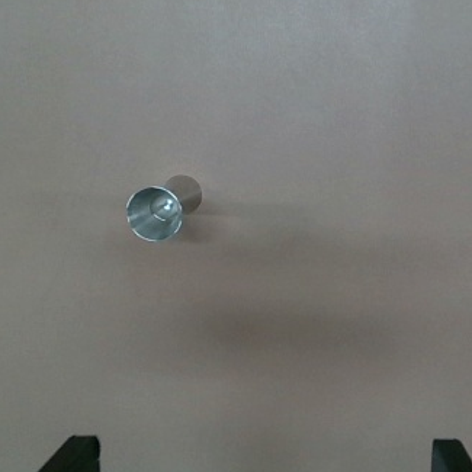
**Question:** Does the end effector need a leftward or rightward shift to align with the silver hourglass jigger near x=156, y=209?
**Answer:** left

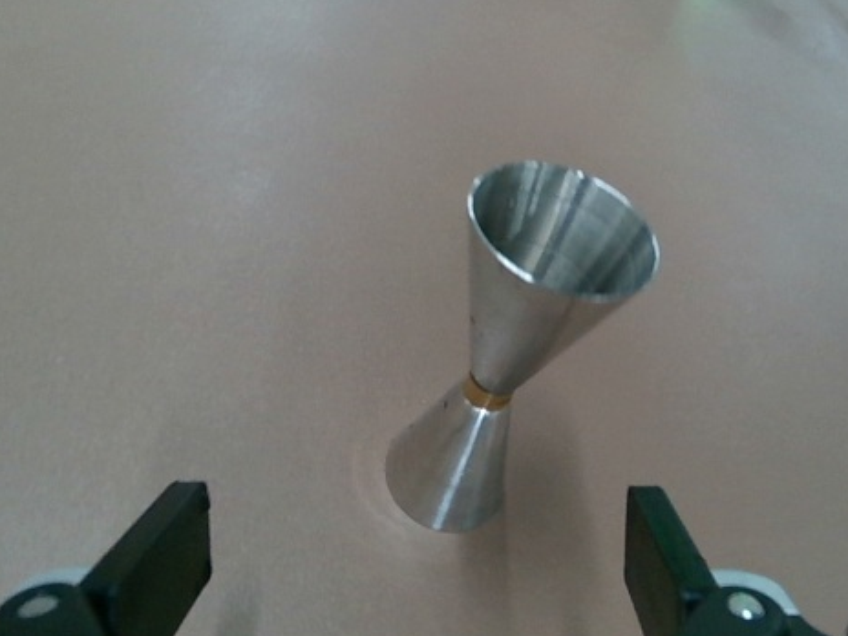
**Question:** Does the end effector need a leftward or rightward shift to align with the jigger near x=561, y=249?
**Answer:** right

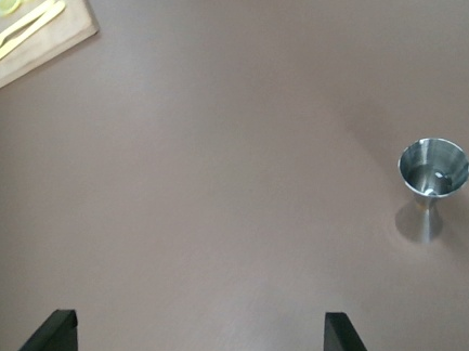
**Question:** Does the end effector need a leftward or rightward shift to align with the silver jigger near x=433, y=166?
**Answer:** right

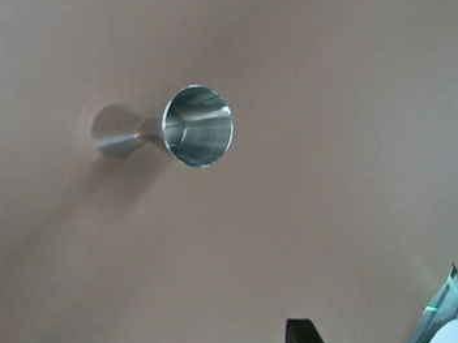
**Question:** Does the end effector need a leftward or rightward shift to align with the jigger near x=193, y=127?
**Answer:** right

